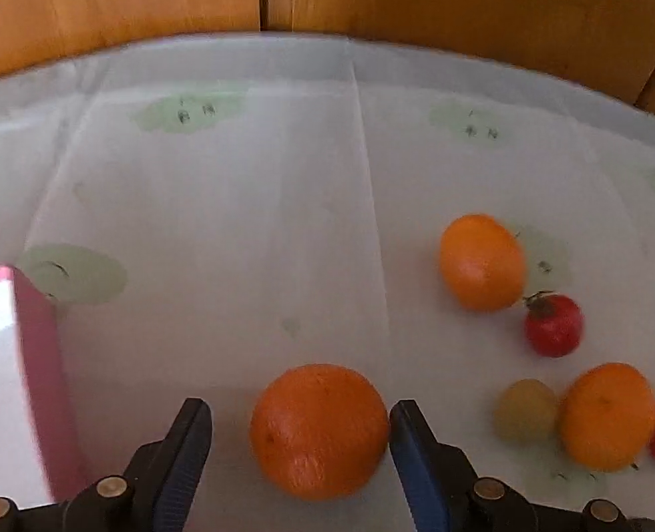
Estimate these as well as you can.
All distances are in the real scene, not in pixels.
Quick check: how far is pixel x=185, y=123 from pixel x=195, y=30?
Approximately 0.131 m
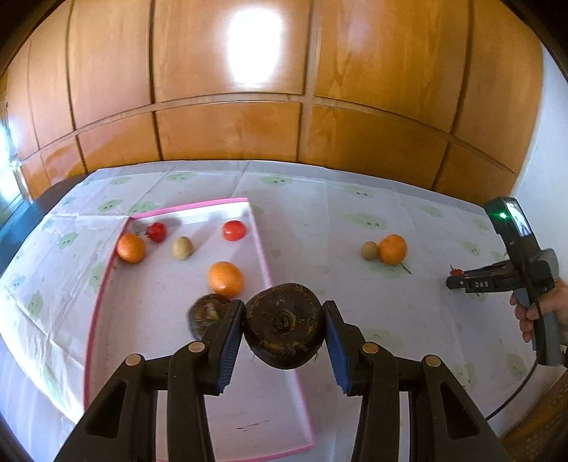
Quick check: how far is pixel x=275, y=102 from pixel x=300, y=105?
Approximately 0.054 m
